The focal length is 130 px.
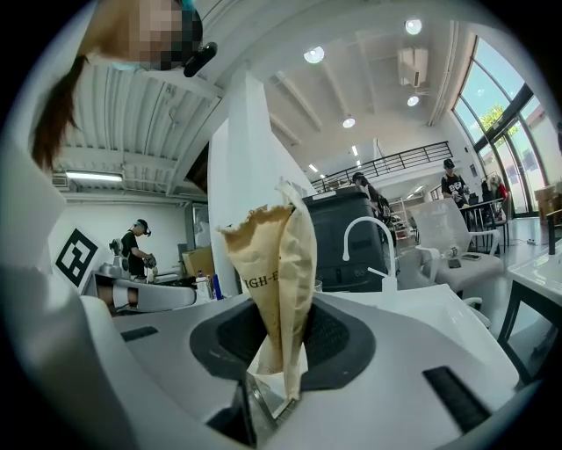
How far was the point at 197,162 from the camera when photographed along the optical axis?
6.997 ft

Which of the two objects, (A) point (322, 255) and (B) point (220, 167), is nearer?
(A) point (322, 255)

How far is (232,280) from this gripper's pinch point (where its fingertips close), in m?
1.52

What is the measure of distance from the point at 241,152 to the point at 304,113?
5.33 meters

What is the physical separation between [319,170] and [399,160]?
11.805 feet

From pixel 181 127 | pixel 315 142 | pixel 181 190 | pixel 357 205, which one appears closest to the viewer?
pixel 357 205

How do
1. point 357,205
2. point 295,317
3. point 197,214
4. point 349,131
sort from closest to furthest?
point 295,317 → point 357,205 → point 197,214 → point 349,131

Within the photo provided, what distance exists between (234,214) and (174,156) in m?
2.56

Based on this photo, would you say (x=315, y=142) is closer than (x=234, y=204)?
No

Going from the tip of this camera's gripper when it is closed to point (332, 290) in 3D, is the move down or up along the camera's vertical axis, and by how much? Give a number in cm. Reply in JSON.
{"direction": "down", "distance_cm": 32.5}

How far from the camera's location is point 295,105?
3844 mm

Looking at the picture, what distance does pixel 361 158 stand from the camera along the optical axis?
16.137 feet

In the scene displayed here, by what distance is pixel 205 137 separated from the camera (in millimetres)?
1543

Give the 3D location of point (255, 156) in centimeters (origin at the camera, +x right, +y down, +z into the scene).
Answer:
(-15.0, -38.5, 67.9)

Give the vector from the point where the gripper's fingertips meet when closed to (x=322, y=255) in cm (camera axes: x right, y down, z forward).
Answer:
(23.6, 11.9, 63.4)

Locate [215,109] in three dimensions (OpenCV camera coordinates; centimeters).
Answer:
(-78.3, -134.8, 115.2)

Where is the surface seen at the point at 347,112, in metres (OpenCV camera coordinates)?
(2.635, -4.623, 4.172)

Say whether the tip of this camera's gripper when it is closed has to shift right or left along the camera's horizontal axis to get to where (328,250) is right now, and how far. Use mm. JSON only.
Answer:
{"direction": "right", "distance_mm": 268}

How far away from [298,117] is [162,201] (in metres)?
5.49

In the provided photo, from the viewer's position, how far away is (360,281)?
2.135 feet

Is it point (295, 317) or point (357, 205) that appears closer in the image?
point (295, 317)

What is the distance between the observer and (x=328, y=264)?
0.72 meters

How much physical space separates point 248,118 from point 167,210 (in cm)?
392.3

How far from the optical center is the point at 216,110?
116.3 centimetres

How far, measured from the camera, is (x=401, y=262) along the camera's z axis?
2156 millimetres

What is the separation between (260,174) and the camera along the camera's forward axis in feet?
2.24

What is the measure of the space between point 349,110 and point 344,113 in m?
0.27
